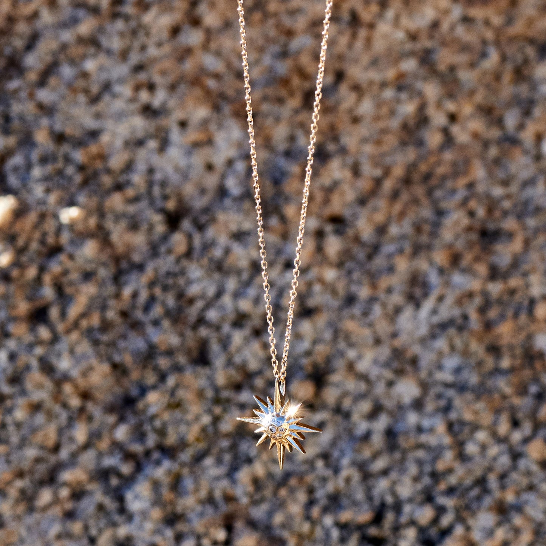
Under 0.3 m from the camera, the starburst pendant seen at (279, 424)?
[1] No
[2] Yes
2

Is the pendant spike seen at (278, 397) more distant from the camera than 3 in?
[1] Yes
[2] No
1

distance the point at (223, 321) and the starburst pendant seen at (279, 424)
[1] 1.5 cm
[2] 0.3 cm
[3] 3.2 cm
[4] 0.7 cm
3

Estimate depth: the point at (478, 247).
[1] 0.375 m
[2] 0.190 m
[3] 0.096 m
2

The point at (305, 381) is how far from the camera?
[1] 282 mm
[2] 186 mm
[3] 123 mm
2

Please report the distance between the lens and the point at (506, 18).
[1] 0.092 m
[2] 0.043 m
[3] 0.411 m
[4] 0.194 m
4

